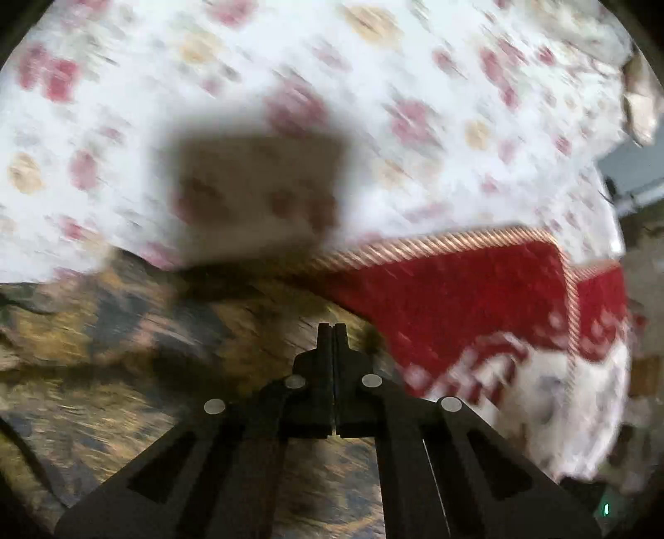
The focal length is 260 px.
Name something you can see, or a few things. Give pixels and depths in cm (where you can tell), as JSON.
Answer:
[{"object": "white floral bedsheet", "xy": [414, 83], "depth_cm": 9.5}, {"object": "dark gold-and-grey patterned garment", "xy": [125, 365]}, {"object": "red-bordered blanket", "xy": [477, 299], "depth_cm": 19.4}]

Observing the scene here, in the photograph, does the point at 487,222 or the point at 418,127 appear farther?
the point at 487,222

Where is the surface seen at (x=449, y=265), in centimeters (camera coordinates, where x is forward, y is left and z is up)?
(19.3, -10.0, 0.4)

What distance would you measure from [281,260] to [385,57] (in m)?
0.126

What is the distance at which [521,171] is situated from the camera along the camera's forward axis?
15.5 cm

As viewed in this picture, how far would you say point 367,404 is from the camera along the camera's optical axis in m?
0.073

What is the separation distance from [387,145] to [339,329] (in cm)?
9.3

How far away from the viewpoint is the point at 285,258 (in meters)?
0.153

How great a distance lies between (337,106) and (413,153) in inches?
1.97

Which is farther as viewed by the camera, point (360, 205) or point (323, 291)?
point (323, 291)

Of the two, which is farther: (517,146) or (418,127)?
(517,146)

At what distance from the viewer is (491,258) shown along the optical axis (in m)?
0.199

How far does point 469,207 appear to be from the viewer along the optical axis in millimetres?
166

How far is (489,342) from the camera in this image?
0.188 m

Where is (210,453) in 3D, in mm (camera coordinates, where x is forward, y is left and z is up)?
(49, 31, -48)

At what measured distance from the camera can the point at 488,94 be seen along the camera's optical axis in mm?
108

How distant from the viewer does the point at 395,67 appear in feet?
0.288

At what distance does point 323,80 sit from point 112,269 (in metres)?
0.148
